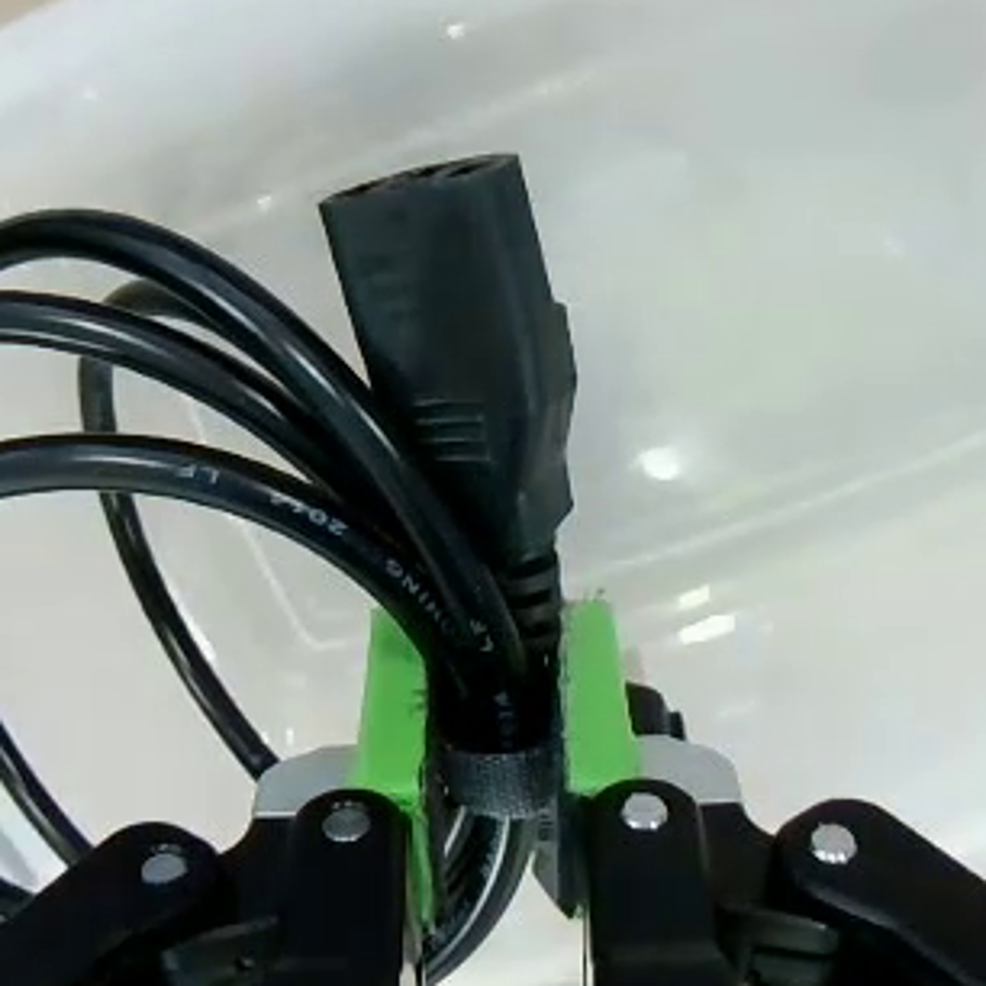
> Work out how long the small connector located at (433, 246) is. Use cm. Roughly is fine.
I'd say 6 centimeters.
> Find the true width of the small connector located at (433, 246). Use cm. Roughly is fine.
Around 2 centimeters, I'd say.
